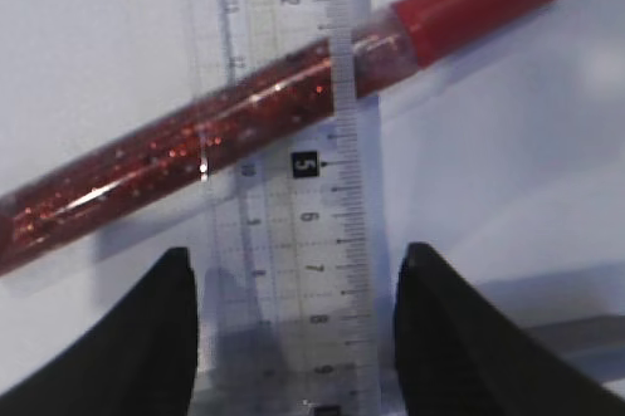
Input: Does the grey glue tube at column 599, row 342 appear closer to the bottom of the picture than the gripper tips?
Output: Yes
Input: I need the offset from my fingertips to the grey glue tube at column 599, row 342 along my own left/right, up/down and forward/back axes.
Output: Right: 6.1 centimetres; down: 1.6 centimetres; back: 0.6 centimetres
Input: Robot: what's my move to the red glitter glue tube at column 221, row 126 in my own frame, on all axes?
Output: Left: 1.4 centimetres; up: 2.4 centimetres; forward: 1.1 centimetres
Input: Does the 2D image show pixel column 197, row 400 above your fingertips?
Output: No
